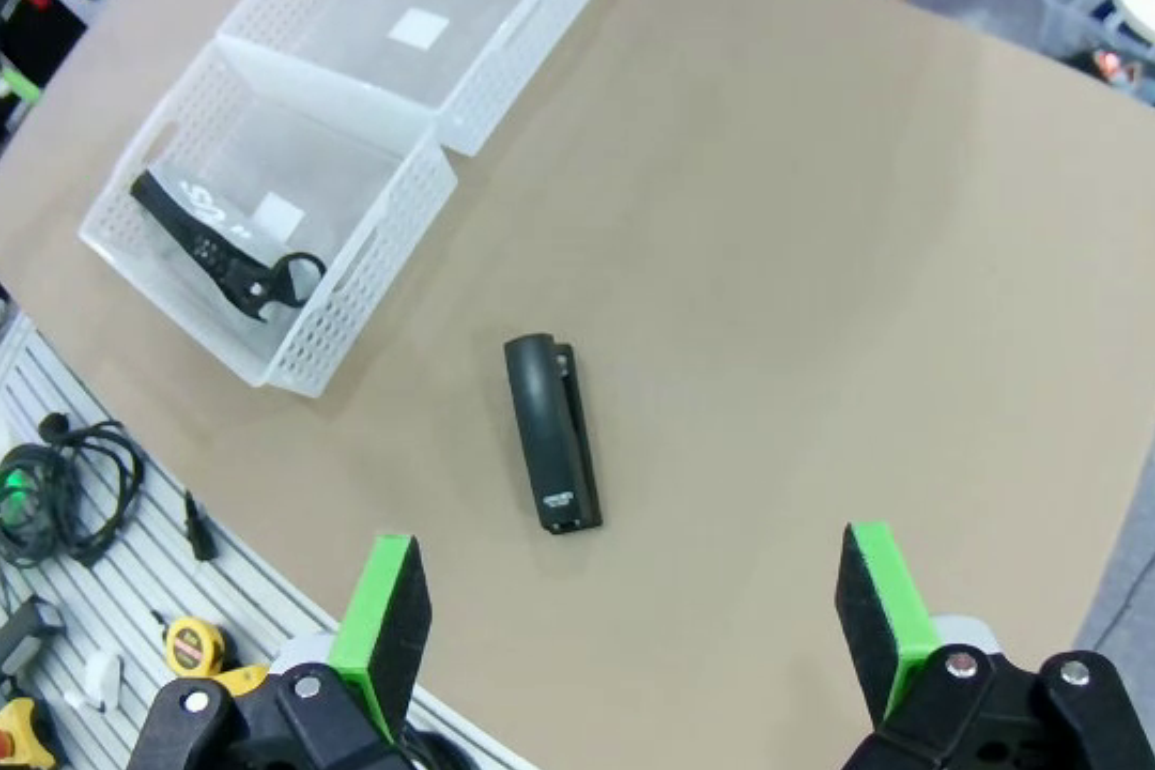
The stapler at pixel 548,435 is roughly 39 millimetres across.
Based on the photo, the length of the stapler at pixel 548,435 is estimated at 116 millimetres.
